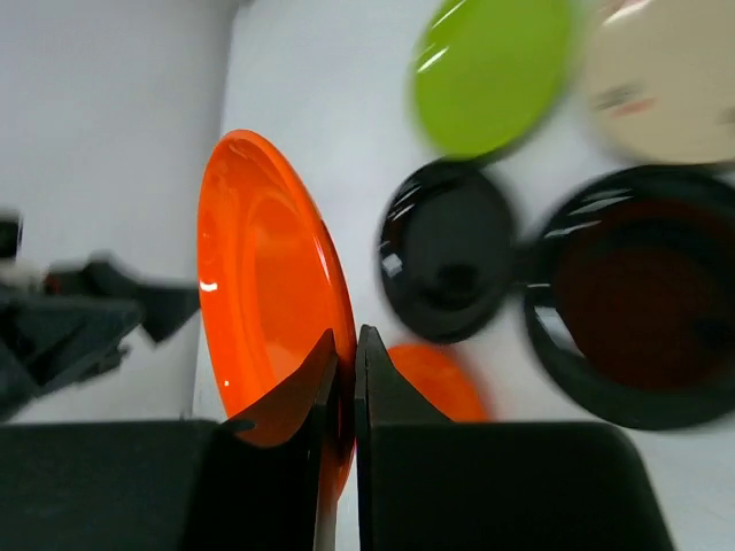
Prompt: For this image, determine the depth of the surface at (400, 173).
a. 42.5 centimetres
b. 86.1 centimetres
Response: a. 42.5 centimetres

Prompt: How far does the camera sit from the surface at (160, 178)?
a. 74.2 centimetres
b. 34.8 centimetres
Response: a. 74.2 centimetres

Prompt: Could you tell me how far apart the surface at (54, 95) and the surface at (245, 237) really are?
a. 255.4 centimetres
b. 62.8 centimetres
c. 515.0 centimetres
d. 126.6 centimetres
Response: b. 62.8 centimetres

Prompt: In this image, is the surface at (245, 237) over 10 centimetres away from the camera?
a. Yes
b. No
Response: a. Yes

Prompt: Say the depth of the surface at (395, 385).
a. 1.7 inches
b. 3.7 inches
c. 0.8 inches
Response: b. 3.7 inches

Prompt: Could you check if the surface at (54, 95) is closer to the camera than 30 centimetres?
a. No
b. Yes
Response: a. No

